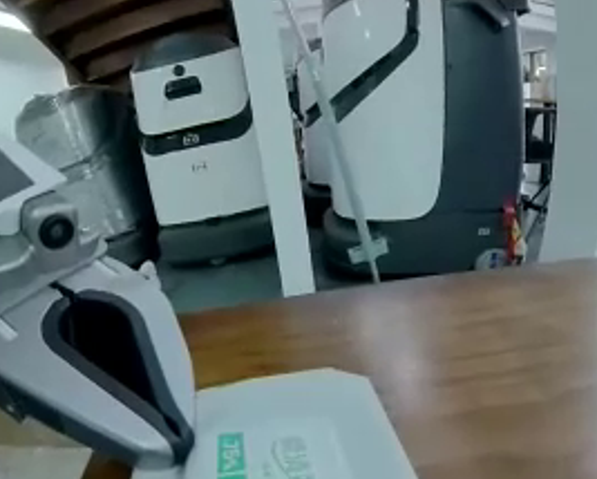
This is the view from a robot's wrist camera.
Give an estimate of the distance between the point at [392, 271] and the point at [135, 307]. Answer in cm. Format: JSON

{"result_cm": 118.6}

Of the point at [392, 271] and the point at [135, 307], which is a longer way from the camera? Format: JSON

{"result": "point at [392, 271]"}

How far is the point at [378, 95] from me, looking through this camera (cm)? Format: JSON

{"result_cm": 111.3}

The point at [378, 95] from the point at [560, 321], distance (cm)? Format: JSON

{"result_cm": 101.2}

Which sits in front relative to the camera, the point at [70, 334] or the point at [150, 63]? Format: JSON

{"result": "point at [70, 334]"}

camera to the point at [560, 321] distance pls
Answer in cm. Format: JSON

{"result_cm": 25.3}

